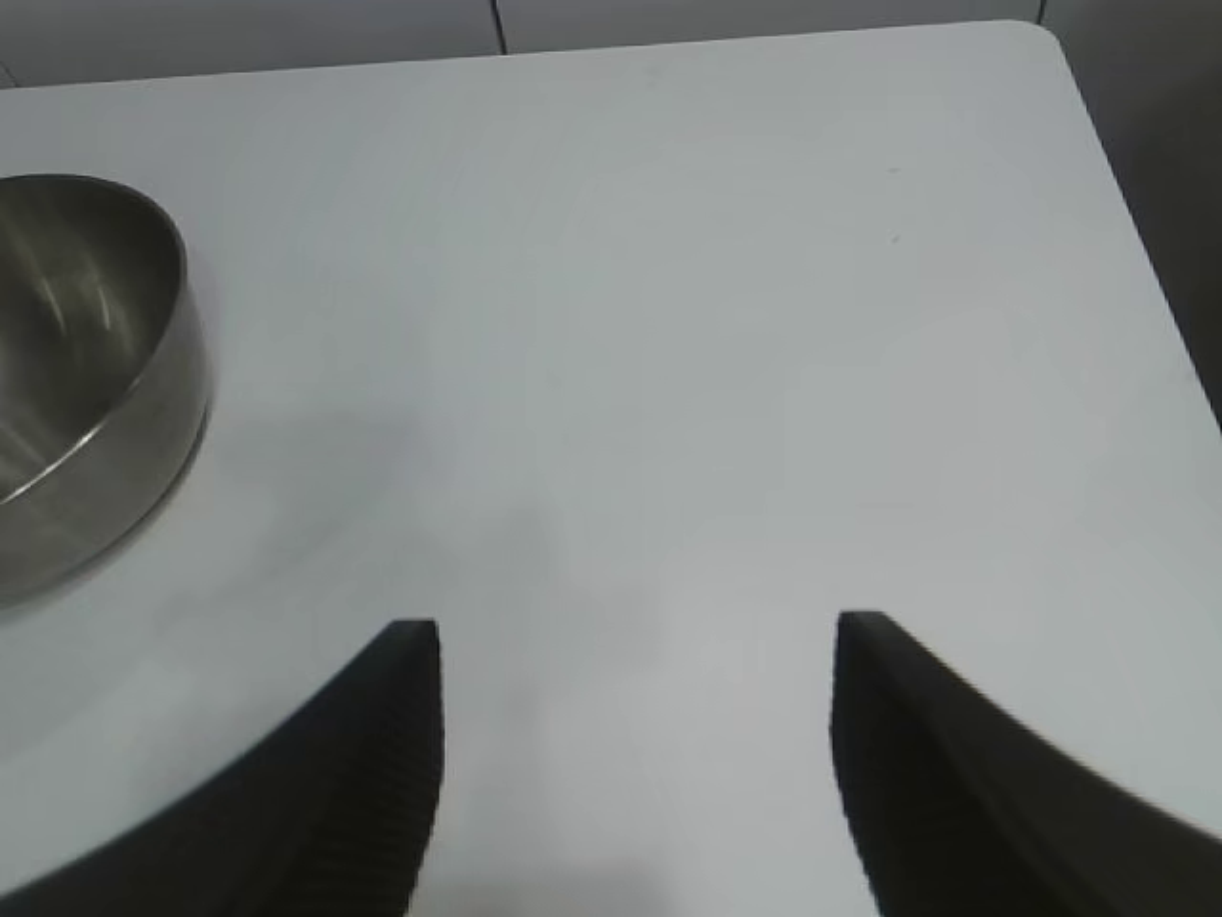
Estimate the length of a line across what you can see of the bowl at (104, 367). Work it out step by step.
Physical size ≈ 15.3 cm
Edges: (104, 182), (104, 549)
Apparent size = 549 - 182 = 367 px
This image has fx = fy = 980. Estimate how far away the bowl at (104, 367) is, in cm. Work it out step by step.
Distance = focal length * physical size / apparent size = 980 * 15.3 / 367 = 40.9 cm
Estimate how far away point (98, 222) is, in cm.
41.7
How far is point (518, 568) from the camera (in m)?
0.367
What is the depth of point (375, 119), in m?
0.575
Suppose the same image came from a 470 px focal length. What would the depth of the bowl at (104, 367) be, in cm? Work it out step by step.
Distance = focal length * physical size / apparent size = 470 * 15.3 / 367 = 19.6 cm
